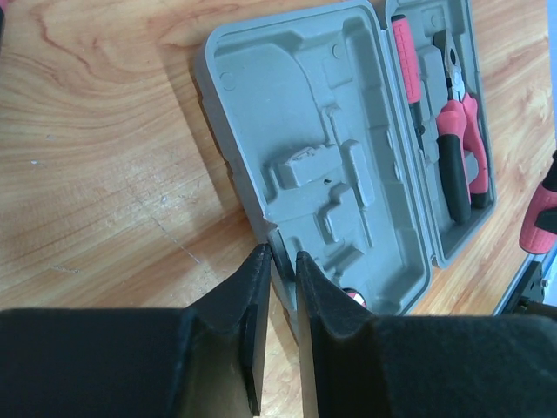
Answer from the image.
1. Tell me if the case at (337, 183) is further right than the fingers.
yes
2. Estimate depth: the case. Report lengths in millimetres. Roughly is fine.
about 205 mm
